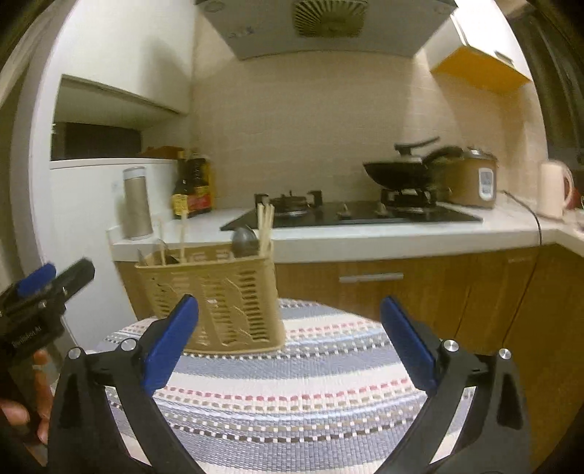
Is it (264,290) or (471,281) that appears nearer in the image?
(264,290)

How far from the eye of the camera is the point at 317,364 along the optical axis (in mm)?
252

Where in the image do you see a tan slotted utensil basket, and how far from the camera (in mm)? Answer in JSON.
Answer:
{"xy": [218, 299], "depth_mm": 252}

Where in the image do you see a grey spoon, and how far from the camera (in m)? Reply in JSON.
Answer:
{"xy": [244, 241], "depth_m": 0.287}

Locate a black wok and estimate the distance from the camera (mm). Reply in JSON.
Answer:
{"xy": [397, 173], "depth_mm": 603}

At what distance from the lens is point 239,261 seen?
9.42 inches

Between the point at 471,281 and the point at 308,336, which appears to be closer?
the point at 308,336

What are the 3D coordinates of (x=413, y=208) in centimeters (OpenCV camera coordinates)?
(37.5, -9.1, 61.5)

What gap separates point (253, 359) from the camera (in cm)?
26.8

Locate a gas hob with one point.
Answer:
(350,213)

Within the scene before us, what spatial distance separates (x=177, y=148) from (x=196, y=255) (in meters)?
0.80

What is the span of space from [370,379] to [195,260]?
28.5cm

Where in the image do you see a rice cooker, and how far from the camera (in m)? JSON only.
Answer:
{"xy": [474, 179], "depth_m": 0.648}

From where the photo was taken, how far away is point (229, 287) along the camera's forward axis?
248 millimetres

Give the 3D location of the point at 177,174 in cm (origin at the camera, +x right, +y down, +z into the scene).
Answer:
(-49.5, -27.2, 85.8)

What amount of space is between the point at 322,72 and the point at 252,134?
448mm

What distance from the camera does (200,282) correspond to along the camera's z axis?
0.799ft

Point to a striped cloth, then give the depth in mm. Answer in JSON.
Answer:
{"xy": [310, 382], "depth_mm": 224}

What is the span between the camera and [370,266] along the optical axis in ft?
1.44

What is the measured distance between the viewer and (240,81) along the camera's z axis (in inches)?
34.00

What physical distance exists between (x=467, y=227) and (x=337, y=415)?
1.615 feet

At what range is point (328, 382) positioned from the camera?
22.1 centimetres

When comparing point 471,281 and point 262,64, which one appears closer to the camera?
point 471,281
